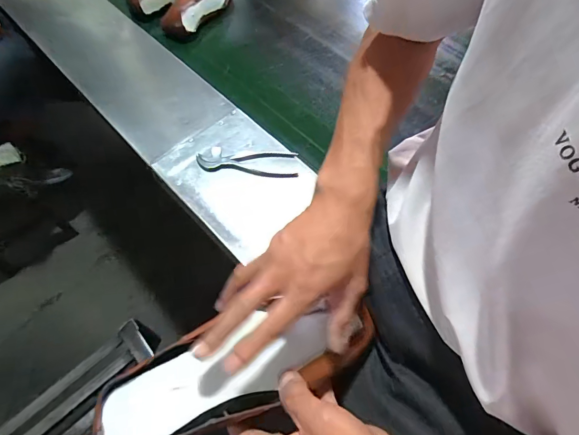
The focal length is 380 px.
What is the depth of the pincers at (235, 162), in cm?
73.5
